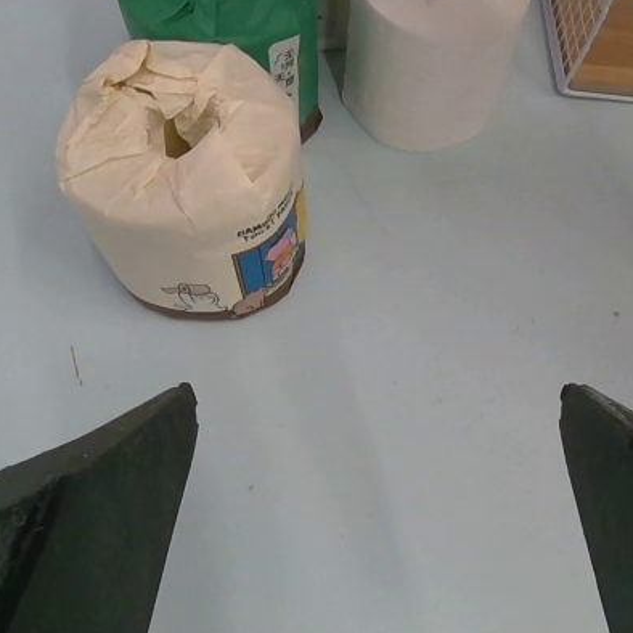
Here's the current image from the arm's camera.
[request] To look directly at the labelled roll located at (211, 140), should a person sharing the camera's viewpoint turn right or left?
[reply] Left.
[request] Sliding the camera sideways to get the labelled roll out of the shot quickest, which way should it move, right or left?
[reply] Right.
